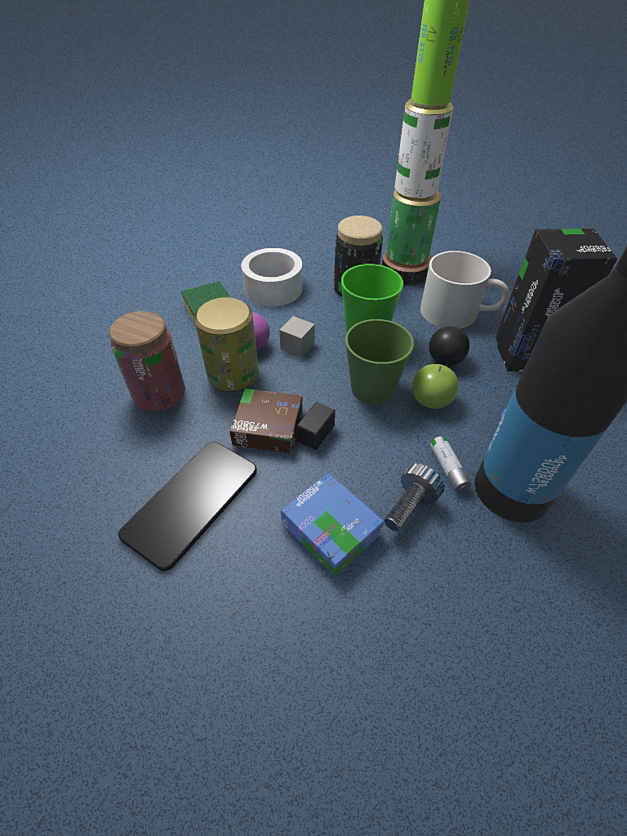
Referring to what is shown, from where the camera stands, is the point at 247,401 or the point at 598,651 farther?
the point at 247,401

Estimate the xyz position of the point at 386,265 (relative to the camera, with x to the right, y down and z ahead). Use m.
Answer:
(0.126, -0.262, 0.842)

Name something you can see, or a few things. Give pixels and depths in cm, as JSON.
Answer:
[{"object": "jar", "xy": [147, 360], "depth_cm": 58.8}]

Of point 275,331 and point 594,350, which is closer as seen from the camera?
point 594,350

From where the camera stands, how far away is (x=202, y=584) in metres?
0.506

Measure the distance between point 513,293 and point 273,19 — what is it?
7.283ft

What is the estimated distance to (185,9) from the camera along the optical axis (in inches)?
90.23

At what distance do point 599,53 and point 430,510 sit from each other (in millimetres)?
2143

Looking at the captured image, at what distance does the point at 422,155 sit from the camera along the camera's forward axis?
69.8 centimetres

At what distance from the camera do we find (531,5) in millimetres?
2378

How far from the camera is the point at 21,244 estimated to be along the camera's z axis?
936 mm

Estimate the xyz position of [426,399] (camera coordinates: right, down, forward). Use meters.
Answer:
(0.147, -0.024, 0.637)

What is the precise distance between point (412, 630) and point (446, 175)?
103.7 centimetres

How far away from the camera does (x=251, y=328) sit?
2.060 feet

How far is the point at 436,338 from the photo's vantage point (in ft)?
2.267

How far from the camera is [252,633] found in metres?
0.475

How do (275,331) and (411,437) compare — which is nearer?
(411,437)

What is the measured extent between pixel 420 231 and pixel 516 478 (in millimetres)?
454
